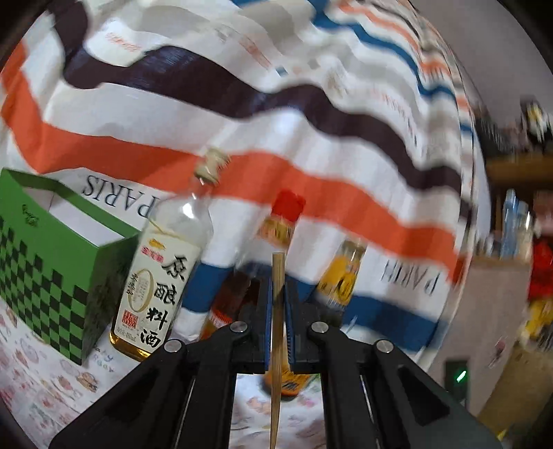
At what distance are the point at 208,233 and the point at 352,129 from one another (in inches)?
9.72

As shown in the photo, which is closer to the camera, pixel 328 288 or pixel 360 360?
pixel 360 360

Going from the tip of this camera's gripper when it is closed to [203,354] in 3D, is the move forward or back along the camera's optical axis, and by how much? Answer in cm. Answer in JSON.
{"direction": "back", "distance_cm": 6.9}

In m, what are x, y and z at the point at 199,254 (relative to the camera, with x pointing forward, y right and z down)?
(0.193, -0.073, 0.023)

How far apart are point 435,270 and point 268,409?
0.30m

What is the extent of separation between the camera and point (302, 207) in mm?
242

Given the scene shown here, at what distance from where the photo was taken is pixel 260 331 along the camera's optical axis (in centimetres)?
8.0

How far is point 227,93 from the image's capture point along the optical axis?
240mm

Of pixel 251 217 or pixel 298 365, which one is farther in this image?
pixel 251 217

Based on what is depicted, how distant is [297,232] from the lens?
27.8 cm

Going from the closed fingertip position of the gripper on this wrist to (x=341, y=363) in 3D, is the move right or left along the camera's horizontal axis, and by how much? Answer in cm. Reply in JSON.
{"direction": "right", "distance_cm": 2.2}

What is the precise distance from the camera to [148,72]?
152mm

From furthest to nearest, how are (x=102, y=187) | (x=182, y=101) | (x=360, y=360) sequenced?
(x=102, y=187) → (x=182, y=101) → (x=360, y=360)

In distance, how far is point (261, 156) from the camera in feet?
0.77

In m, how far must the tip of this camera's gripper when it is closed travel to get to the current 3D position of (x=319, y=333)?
0.06

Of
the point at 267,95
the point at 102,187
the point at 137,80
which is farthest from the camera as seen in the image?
the point at 267,95

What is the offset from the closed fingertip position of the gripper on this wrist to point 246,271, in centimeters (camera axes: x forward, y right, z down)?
(9.3, -3.0, 0.9)

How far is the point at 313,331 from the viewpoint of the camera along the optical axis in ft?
0.24

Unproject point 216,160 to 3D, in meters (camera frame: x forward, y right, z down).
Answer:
(0.200, -0.059, -0.071)

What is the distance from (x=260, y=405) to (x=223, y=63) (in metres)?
0.43

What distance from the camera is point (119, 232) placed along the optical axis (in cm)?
22.0

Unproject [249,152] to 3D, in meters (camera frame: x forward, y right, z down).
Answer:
(0.239, -0.031, -0.093)

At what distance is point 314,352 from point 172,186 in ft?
0.87

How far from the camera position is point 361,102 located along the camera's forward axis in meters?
0.28

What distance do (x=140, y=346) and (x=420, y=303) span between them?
36.7cm

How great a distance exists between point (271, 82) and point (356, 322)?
415 mm

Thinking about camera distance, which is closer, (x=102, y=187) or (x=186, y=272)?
(x=186, y=272)
